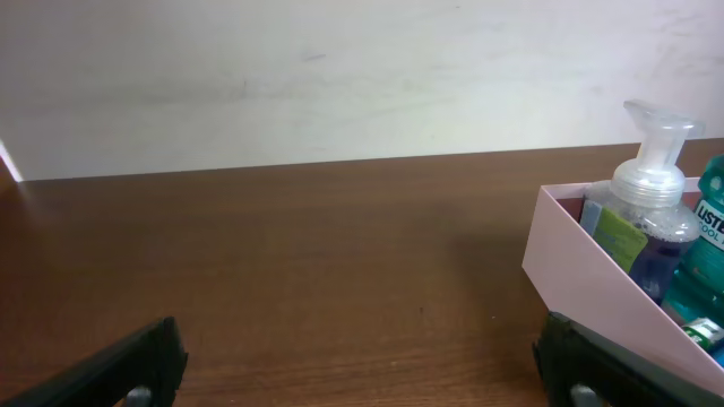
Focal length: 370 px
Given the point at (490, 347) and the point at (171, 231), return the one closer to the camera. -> point at (490, 347)
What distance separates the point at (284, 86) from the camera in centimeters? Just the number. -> 56.3
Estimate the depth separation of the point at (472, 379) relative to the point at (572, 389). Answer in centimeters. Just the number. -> 18.7
